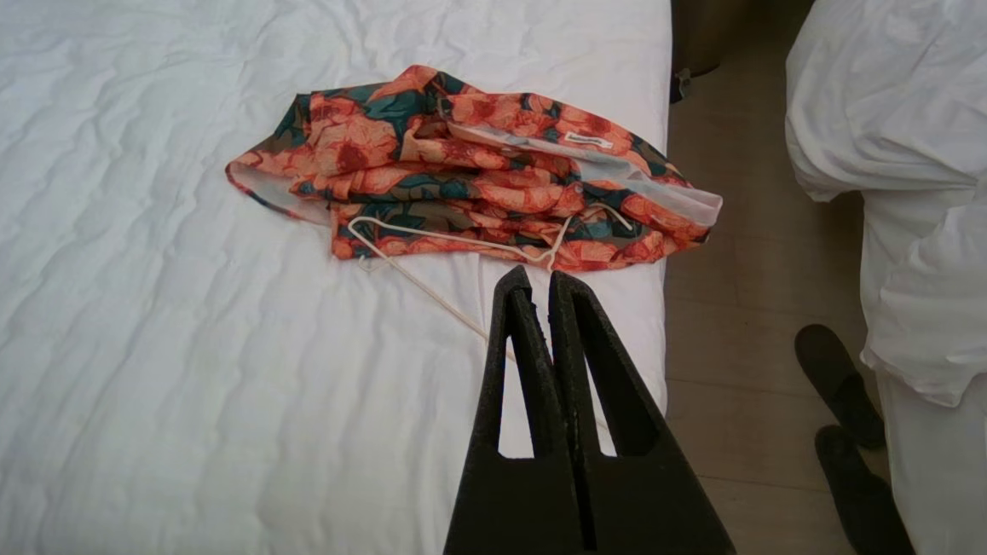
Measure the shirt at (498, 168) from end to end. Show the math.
Real size ≈ 53.9 cm
Endpoints: (241, 154), (684, 179)
Apparent size = √((684 − 241)² + (179 − 154)²) = 444 px
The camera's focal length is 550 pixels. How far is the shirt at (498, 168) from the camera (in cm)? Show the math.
Depth = focal length × real size ÷ apparent size = 550 × 53.9 ÷ 444 = 66.8 cm
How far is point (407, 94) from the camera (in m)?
0.632
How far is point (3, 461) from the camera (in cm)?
51.4
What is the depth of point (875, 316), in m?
0.856
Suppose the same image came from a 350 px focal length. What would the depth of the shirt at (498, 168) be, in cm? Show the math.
Depth = focal length × real size ÷ apparent size = 350 × 53.9 ÷ 444 = 42.5 cm
